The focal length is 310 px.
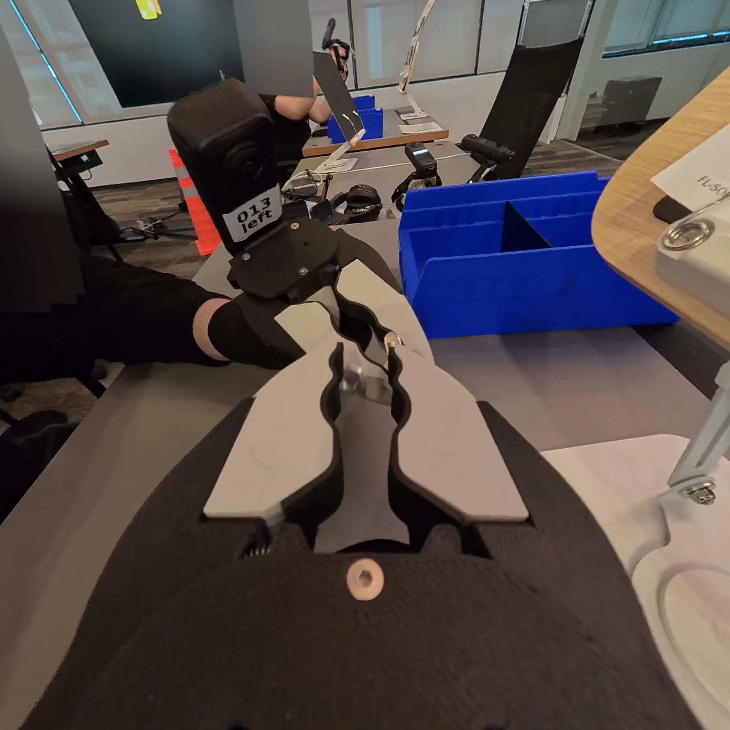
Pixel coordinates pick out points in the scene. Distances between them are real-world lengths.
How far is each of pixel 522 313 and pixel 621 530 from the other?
0.654 feet

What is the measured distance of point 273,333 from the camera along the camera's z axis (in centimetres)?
18.0

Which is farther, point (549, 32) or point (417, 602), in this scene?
point (549, 32)

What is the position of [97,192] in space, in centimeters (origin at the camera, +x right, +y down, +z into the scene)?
(-378.2, -244.2, 433.7)

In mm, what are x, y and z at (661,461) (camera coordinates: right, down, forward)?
(214, 70, 221)

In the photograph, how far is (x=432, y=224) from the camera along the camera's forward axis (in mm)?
445

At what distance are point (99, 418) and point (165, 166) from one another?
17.991ft

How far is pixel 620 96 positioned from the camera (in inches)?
148.01

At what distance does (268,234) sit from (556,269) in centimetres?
24.6

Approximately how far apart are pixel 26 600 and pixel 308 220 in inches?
12.26

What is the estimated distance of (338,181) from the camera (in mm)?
1203

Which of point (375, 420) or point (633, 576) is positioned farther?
point (375, 420)

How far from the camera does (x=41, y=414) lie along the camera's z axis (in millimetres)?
1043

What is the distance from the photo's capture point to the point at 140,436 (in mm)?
286

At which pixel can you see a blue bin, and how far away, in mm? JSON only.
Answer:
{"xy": [513, 276], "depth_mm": 281}

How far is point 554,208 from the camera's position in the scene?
42.4 cm

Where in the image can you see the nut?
(392, 340)

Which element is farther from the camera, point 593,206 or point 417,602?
point 593,206

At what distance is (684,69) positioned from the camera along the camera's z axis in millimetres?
3621
